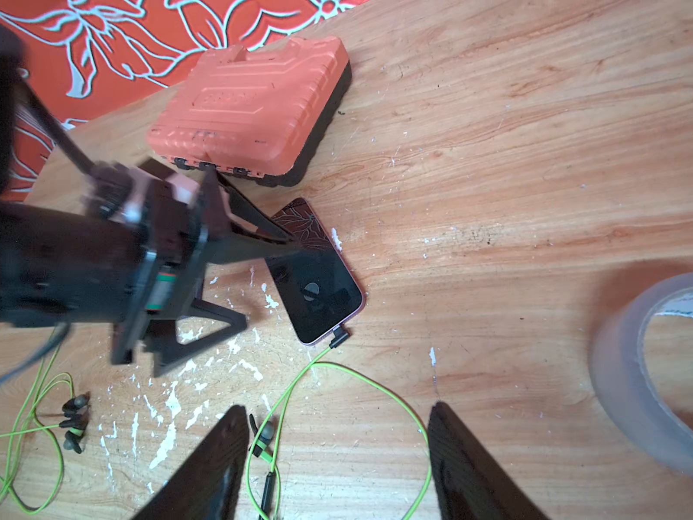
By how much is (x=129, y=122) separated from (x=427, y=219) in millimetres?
648

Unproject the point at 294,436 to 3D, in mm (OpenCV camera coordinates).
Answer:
(-44, 135, 241)

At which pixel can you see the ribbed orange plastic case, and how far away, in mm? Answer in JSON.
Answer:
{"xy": [247, 108], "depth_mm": 353}

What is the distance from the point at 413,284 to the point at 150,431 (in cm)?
28.9

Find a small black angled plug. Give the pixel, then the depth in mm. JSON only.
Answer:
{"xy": [339, 336], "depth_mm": 258}

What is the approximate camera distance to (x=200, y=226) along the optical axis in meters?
0.174

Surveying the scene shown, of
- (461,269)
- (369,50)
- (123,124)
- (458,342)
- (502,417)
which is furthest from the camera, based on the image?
(123,124)

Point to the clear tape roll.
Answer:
(616, 360)

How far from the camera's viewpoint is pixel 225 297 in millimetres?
323

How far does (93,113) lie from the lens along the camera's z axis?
2.193 feet

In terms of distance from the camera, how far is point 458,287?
0.245 metres

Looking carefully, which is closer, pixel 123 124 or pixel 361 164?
pixel 361 164

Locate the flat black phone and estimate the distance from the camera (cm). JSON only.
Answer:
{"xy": [315, 287], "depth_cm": 28.2}

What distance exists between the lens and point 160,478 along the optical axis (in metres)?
0.264

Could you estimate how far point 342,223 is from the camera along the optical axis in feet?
1.018

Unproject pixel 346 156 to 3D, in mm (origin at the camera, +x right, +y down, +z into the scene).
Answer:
(-1, -116, 346)

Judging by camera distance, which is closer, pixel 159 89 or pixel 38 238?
pixel 38 238

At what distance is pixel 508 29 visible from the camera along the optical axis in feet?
1.121

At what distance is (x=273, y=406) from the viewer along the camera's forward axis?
0.256 meters

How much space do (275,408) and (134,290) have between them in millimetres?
148
